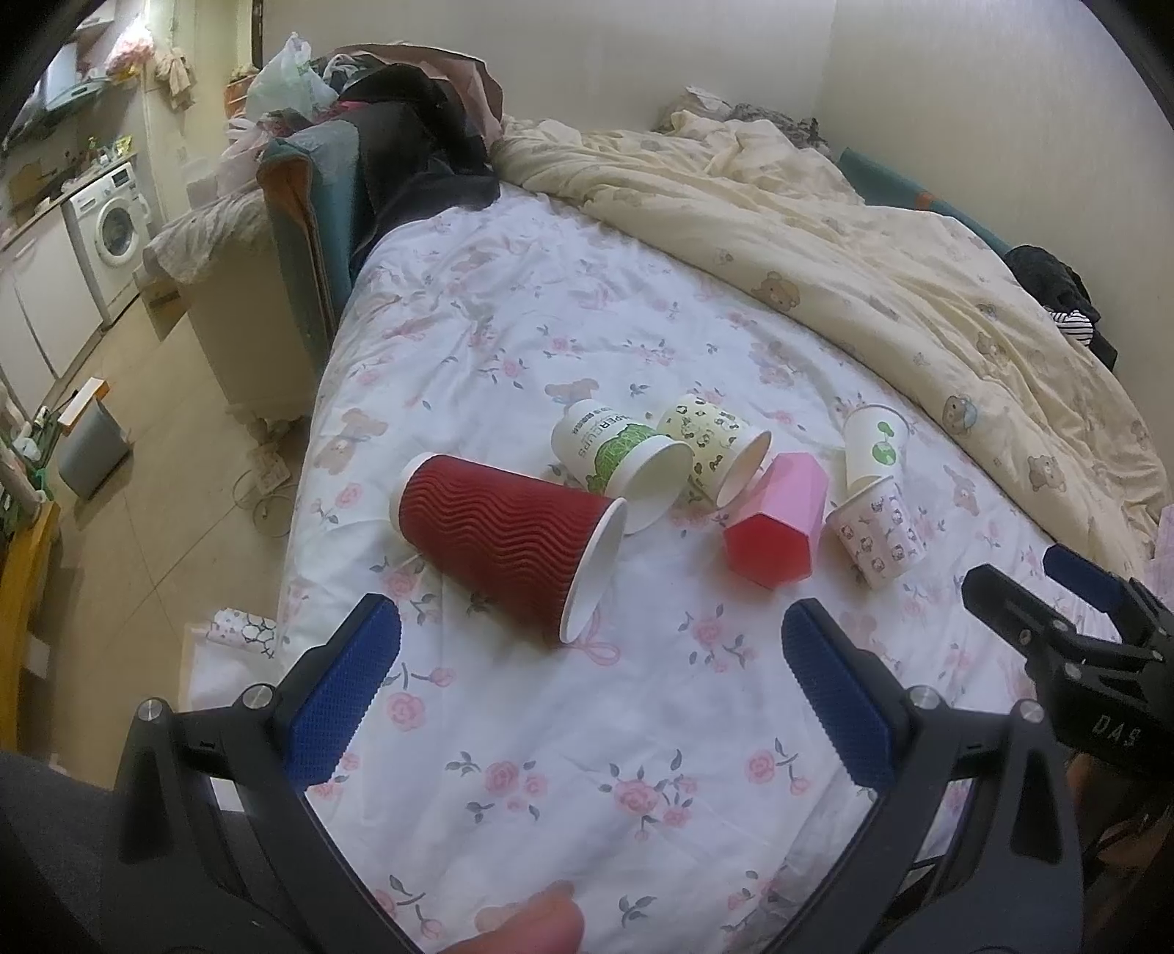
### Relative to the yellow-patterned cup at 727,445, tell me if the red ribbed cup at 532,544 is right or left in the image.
left

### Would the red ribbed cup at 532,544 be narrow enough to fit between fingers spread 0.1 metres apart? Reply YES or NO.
YES

